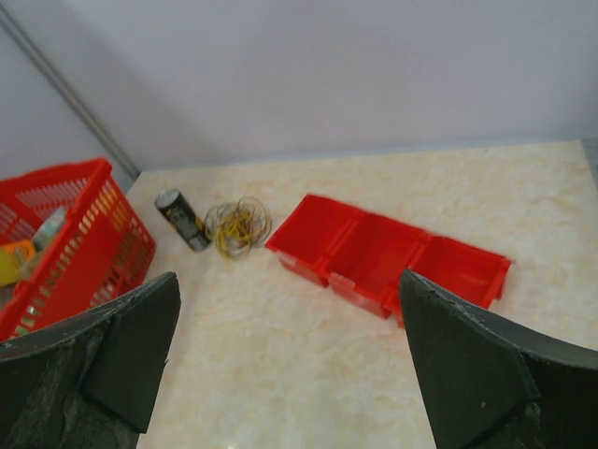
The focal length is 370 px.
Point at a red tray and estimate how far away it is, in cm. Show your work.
Location: (370, 259)
Edge pixels: (352, 302), (392, 219)
Apparent size = √((392 − 352)² + (302 − 219)²) = 92 px
Physical size ≈ 16.4 cm
Distance from the camera = focal length × physical size / apparent size = 370 × 16.4 / 92 = 66.0 cm
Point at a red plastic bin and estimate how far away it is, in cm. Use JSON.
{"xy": [98, 257], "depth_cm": 67.8}
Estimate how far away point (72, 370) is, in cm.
7.5
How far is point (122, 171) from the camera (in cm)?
111.3
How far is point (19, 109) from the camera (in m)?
0.842
